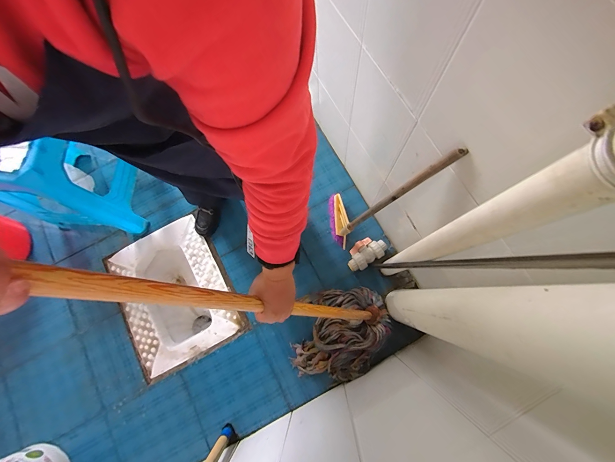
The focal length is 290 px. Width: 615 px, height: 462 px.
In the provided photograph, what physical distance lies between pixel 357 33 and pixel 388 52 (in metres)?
0.079

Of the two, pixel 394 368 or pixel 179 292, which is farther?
pixel 394 368

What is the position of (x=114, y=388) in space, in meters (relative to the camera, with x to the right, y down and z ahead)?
(-0.691, 0.563, 1.033)

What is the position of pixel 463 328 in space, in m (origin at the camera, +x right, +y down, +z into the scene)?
(0.244, 0.152, 0.450)

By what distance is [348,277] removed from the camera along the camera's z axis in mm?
1056

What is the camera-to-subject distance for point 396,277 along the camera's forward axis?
1.050 metres

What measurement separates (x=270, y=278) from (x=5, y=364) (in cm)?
127.8

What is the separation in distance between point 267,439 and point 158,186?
100.0 cm

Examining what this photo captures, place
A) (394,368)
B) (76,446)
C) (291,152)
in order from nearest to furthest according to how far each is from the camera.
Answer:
(291,152), (394,368), (76,446)

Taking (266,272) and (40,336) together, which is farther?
(40,336)

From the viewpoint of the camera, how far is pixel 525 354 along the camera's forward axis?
322 millimetres

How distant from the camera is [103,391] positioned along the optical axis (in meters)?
1.031

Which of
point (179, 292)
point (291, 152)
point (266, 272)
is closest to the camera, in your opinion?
point (291, 152)

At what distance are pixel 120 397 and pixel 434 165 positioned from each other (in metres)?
1.246

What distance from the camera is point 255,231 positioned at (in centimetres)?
39.9

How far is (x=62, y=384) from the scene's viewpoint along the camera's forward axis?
1041 millimetres

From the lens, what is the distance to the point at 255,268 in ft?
3.514

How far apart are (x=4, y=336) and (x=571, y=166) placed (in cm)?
165.9

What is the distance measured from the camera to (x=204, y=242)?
3.705 ft

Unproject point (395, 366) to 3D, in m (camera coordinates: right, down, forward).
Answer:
(0.273, 0.419, 0.890)

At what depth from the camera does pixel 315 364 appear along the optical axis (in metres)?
0.943

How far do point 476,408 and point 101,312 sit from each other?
1218 mm

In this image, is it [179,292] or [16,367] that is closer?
[179,292]
